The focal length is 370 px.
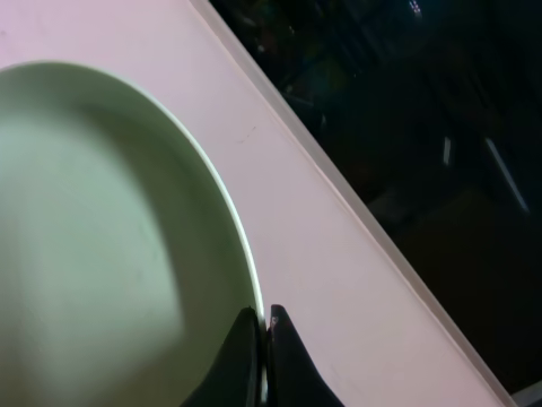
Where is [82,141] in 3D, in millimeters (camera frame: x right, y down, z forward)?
(-66, -21, 125)

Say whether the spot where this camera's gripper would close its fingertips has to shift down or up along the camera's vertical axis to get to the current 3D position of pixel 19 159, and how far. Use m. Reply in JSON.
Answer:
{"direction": "up", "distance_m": 0.050}

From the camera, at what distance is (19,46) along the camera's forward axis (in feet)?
1.511

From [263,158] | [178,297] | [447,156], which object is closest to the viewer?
[178,297]

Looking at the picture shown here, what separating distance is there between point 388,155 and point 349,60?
183 mm

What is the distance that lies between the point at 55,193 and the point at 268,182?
1.404 feet

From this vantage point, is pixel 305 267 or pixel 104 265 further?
pixel 305 267

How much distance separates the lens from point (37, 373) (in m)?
0.135

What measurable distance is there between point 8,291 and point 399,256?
578 millimetres

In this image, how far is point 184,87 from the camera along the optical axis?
492mm

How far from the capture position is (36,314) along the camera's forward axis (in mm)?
134

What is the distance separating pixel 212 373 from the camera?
0.201 ft

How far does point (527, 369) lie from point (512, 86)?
668mm

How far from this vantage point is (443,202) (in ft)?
2.345

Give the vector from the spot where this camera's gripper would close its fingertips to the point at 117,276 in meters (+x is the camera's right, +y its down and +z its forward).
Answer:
(-0.049, -0.009, 0.029)

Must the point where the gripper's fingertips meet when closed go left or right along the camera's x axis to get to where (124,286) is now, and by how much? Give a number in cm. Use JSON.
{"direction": "left", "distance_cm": 4.6}

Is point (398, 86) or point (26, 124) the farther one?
point (398, 86)

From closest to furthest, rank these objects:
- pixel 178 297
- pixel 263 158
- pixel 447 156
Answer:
pixel 178 297 < pixel 263 158 < pixel 447 156

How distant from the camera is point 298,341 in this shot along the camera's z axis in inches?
2.89

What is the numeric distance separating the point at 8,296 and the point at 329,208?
1.563ft

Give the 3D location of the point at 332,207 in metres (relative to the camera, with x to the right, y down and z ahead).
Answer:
(0.095, 0.006, 0.572)

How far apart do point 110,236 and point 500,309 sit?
0.916 meters

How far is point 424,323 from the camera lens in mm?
667

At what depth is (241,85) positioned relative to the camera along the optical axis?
0.497m

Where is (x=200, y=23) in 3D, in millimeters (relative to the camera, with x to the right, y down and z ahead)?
(-92, -233, 468)

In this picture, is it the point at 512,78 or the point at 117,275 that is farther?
the point at 512,78

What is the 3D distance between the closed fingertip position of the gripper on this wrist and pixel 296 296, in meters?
0.549
